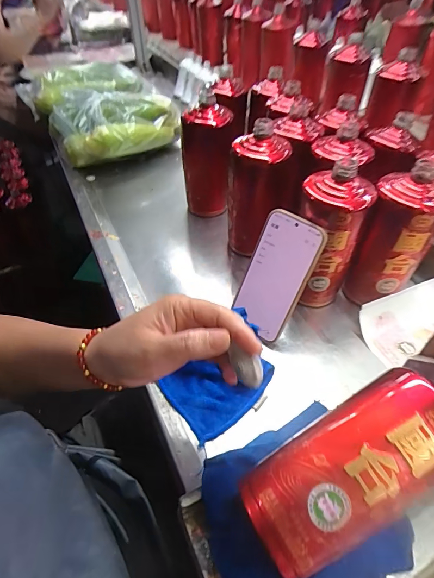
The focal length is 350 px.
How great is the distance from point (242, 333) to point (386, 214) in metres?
0.258

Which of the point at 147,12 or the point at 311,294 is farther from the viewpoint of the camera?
the point at 147,12

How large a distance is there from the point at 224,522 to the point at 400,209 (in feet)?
1.180

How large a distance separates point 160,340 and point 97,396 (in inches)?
16.80

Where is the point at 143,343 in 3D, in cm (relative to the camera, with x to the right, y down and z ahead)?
(-5.5, 4.1, 26.4)

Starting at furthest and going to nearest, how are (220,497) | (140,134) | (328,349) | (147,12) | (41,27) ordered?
(147,12) > (41,27) > (140,134) > (328,349) > (220,497)

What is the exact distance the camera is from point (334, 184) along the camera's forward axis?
1.286ft

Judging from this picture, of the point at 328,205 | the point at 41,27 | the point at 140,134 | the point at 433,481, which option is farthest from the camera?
the point at 41,27

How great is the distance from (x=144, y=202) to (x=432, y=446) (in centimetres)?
67.8

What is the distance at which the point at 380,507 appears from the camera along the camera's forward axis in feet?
0.783

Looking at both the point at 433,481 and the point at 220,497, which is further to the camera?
the point at 220,497

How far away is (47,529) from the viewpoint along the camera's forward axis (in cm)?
22.8

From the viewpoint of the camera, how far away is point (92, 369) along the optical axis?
0.296 metres

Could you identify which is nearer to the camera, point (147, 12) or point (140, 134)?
point (140, 134)

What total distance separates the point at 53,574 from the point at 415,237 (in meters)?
0.440

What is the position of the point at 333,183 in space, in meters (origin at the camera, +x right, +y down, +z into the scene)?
(0.131, -0.118, 0.393)

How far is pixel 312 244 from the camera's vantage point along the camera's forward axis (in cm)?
40.2

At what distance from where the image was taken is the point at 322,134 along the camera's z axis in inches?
20.22

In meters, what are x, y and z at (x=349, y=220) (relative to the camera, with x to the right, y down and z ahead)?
(0.146, -0.075, 0.386)

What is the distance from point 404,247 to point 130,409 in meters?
0.499

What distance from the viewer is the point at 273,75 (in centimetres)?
63.3

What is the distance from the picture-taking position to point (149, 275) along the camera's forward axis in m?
0.560

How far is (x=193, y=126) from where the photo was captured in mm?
538
